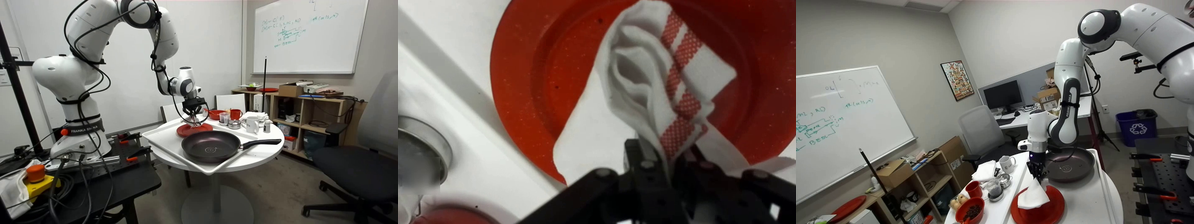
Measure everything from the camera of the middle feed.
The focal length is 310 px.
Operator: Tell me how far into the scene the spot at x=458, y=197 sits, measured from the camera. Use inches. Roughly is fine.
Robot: Maybe 17 inches.
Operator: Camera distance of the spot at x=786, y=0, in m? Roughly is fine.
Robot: I'd estimate 0.20 meters.
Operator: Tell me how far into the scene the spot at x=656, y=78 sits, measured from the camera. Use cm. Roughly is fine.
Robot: About 15 centimeters from the camera.
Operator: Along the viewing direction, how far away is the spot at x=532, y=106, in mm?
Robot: Close to 281 millimeters.
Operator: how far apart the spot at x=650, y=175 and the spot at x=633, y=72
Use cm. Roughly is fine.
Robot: roughly 6 centimeters
